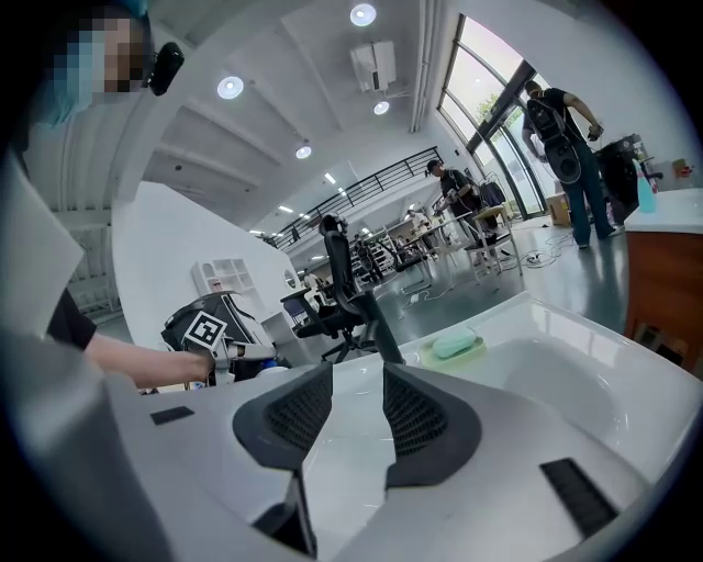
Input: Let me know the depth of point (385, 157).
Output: Maybe 217.1 in.
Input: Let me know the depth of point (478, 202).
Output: Maybe 62.6 in.
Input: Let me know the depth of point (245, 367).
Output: Maybe 11.6 in.
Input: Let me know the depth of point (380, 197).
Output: Maybe 215.7 in.
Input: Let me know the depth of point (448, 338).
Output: Maybe 11.8 in.
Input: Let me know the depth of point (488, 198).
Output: Maybe 140.8 in.
